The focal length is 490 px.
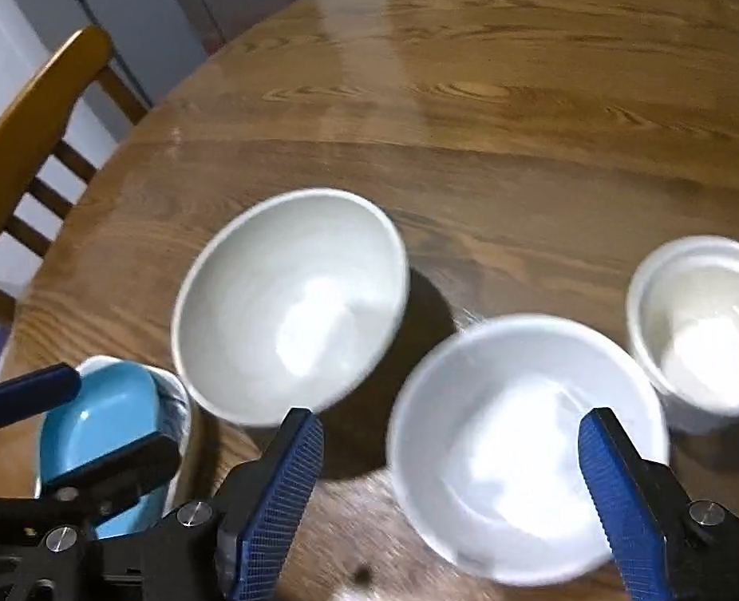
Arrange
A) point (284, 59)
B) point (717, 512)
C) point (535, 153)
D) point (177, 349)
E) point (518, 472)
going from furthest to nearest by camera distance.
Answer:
1. point (284, 59)
2. point (535, 153)
3. point (177, 349)
4. point (518, 472)
5. point (717, 512)

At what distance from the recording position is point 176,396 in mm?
294

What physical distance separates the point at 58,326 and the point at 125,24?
1.142 metres

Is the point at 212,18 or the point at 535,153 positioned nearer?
the point at 535,153

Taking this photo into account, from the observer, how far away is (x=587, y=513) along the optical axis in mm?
191

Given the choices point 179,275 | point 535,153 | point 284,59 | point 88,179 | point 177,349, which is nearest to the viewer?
point 177,349

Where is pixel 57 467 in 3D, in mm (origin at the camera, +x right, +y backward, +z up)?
(-237, -298, -122)

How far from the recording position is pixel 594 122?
1.044 ft

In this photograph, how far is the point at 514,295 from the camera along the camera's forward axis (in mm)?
273

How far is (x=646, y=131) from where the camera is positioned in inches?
11.77

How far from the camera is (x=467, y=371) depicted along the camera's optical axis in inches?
8.67

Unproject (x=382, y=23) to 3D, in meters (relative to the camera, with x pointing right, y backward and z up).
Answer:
(0.005, -0.486, 0.306)

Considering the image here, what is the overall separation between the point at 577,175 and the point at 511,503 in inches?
8.42

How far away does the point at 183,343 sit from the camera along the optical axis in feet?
0.867

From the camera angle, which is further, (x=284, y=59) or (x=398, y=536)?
(x=284, y=59)

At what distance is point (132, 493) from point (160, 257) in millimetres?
303

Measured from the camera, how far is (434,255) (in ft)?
1.000

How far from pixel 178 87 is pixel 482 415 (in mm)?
571

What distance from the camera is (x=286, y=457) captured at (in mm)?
100

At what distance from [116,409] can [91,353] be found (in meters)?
0.092

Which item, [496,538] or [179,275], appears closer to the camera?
[496,538]

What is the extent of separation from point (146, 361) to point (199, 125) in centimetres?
27.6

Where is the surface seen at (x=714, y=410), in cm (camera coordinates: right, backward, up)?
(12.9, -15.0, -4.4)
